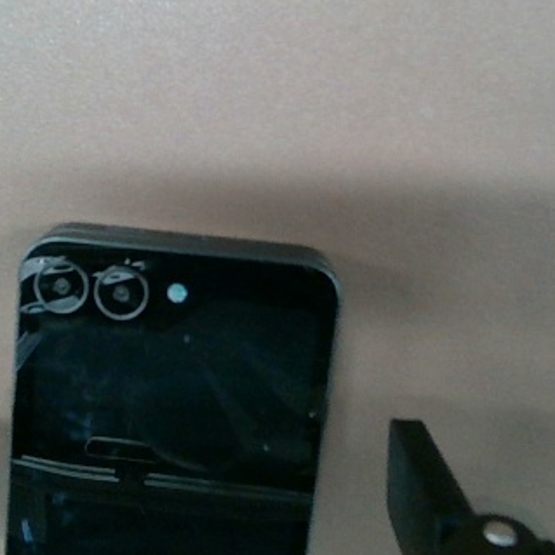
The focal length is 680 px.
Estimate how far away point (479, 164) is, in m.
0.157
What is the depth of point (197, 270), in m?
0.145
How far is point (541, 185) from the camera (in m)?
0.158
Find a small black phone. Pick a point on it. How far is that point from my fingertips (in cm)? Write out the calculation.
Where the fingertips would meet: pixel (196, 435), depth ≈ 16.4 cm
Small black phone: pixel (173, 423), depth ≈ 15.0 cm
Forward = object depth − fingertip depth = 15.0 − 16.4 = -1.4 cm
Right of the fingertips ≈ -0.4 cm
Down from the fingertips ≈ -0.8 cm
Distance = √(forward² + right² + down²) = √((-1.4)² + (-0.4)² + (-0.8)²) = 1.7 cm
